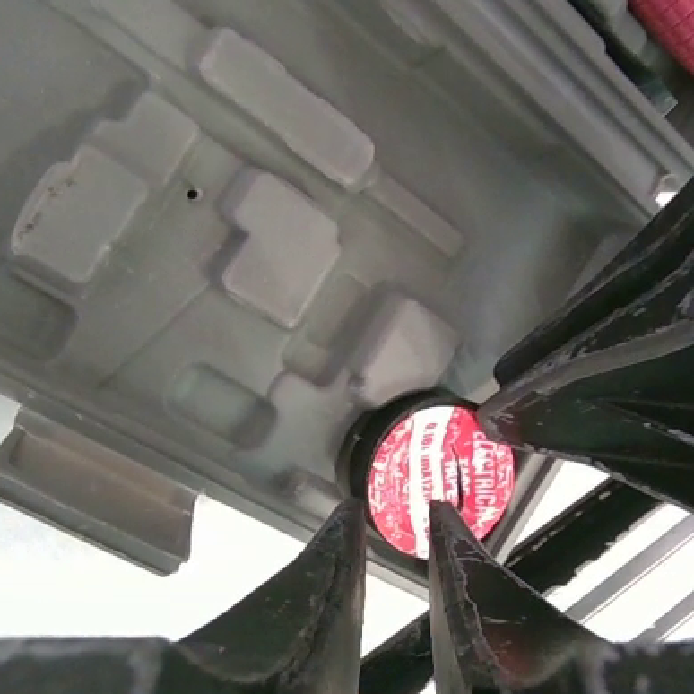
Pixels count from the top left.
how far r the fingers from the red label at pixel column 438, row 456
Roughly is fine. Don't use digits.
Three centimetres.
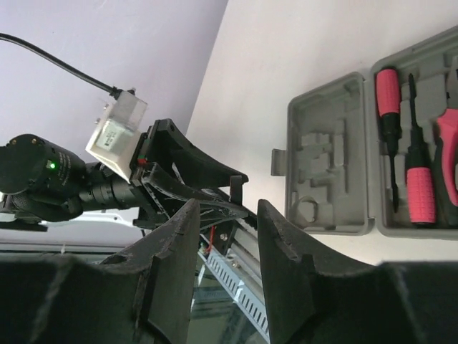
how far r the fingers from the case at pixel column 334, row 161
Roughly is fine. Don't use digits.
Twenty-five centimetres.
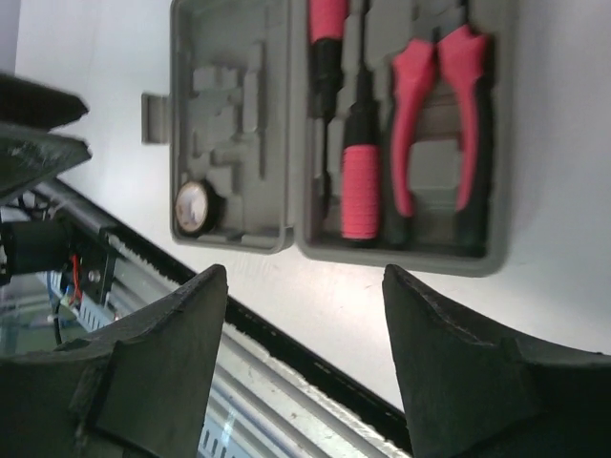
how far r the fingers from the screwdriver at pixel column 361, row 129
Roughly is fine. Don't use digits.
Ten centimetres.
